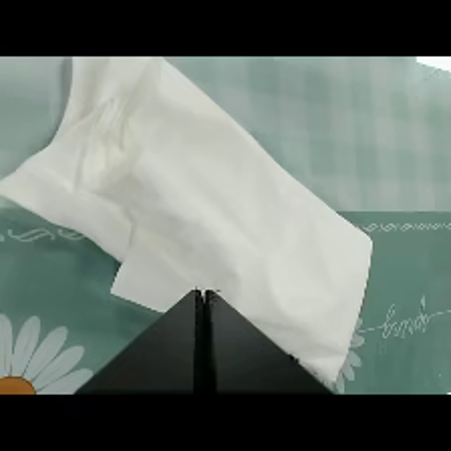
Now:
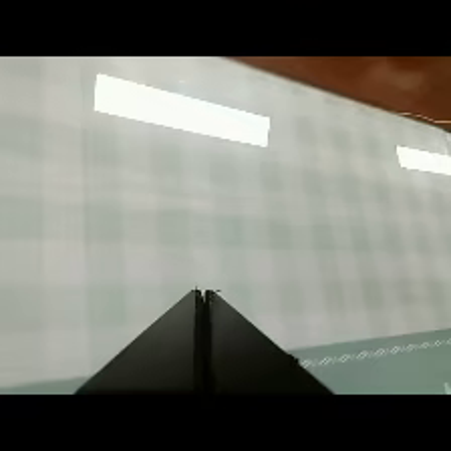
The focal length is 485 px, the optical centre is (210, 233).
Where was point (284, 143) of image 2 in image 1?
out of view
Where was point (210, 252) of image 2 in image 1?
[239, 92]
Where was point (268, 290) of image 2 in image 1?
[298, 145]
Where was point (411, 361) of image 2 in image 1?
[432, 240]
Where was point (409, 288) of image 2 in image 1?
[442, 165]
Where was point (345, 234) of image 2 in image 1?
[385, 95]
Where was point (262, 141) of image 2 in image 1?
out of view
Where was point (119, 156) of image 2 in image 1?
out of view
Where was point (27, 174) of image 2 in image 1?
out of view
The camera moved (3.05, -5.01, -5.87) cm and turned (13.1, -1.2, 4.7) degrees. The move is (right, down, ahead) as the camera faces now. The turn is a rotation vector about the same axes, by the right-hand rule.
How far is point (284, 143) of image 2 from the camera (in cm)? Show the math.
In image 1: out of view, so can't triangulate
Depth ≈ 64.3 cm
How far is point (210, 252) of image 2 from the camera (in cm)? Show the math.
In image 1: (239, 92)
Lens distortion: small
Corrected for the turn = (239, 92) rotated by (-13.1, 1.2, -4.7) degrees = (241, 204)
Disparity in y = 204 − 252 = -48 px
Pixels from centre = 204 − 233 = -29 px
Depth = (focal length × move down − pixels from centre × move ahead) ÷ disparity = (485 × (-5.01) − (-29) × (-5.87)) ÷ (-48) = (-2429.85 − 170.23) ÷ (-48) = -2600.08 ÷ (-48) = 54.2 cm
